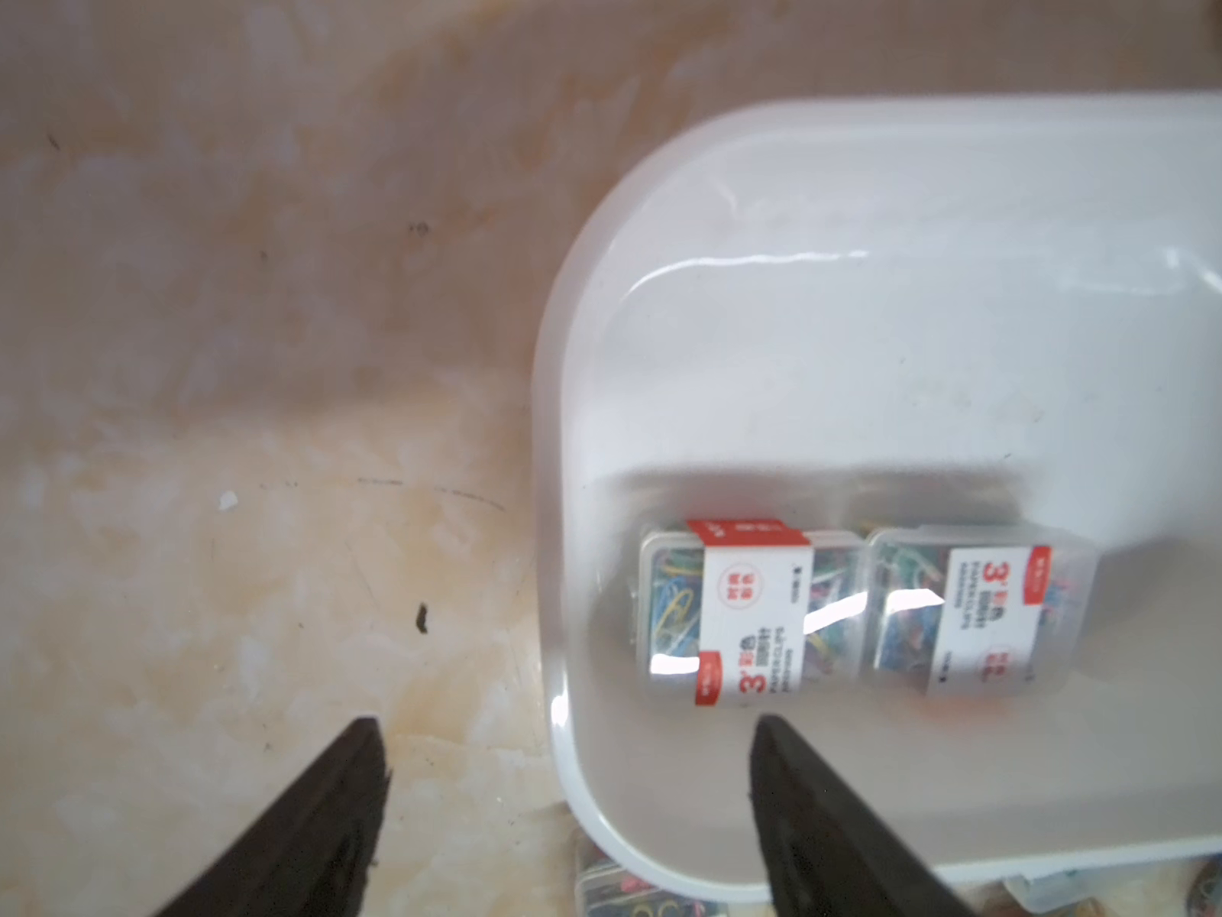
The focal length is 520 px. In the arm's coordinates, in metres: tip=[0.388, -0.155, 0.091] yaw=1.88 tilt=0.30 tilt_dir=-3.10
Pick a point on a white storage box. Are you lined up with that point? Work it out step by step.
White storage box: pixel (889, 313)
Where the gripper would land: (544, 567)
Offset right in the picture ≈ 0.108 m
Offset up in the picture ≈ 0.078 m
Picture right, in the arm's axes = (cos(yaw), sin(yaw)) = (cos(1.88), sin(1.88)) = (-0.304, 0.953)
Picture up, in the arm's axes = (-sin(yaw), cos(yaw)) = (-0.953, -0.304)
Move = offset right × picture right + offset up × picture up = 0.108 × (-0.304, 0.953) + 0.078 × (-0.953, -0.304) = (-0.107, 0.079) m
Goal = tip + move = (0.388, -0.155) + (-0.107, 0.079) = (0.281, -0.076) m
Length of the move = √((-0.107)² + 0.079²) = 0.133 m
Lined up (within 0.02 m)? 0.133 ≥ 0.02, so no
